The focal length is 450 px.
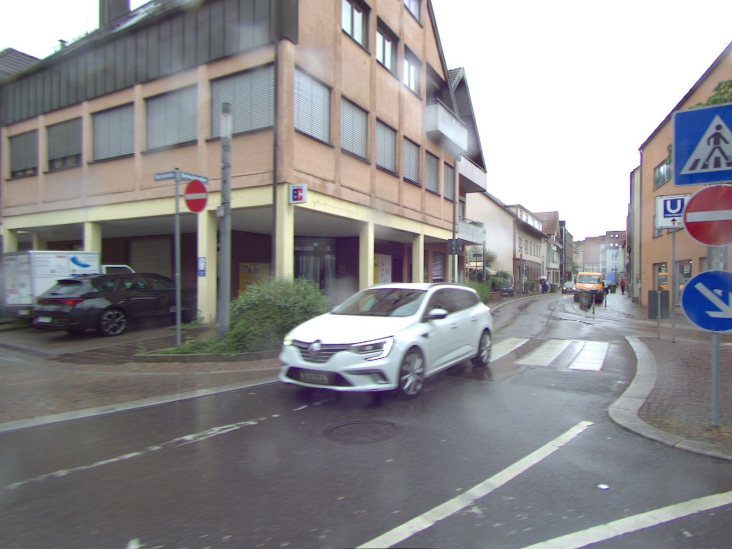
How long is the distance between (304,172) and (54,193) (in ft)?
33.8

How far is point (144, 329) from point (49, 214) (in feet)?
25.8

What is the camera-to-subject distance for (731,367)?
7244 millimetres

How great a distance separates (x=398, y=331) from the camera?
5781mm

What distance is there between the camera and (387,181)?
15.5 metres

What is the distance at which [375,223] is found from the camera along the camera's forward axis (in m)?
15.1

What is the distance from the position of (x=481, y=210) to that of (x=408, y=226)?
31220mm

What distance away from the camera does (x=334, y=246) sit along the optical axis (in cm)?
1978

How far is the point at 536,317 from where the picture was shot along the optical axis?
18.2m

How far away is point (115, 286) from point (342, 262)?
971 centimetres

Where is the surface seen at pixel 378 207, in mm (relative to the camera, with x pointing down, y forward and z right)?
(-2138, 14862, 415)

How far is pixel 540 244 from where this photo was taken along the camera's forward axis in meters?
61.7

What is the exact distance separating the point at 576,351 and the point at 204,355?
24.0 feet

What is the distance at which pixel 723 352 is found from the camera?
872cm

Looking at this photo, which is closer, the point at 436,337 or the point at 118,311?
the point at 436,337

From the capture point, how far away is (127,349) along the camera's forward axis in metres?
9.26

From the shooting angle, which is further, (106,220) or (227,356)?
(106,220)

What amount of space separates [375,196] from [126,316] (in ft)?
25.6

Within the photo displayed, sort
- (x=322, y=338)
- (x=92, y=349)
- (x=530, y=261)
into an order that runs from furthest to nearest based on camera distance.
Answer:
1. (x=530, y=261)
2. (x=92, y=349)
3. (x=322, y=338)

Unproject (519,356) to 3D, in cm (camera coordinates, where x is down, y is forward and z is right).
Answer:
(151, 849, 296)

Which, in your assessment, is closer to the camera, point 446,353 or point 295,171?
point 446,353

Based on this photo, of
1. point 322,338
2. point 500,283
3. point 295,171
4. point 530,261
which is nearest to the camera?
point 322,338

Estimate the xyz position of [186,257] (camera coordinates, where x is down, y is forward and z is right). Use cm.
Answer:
(-66, 1861, -717)
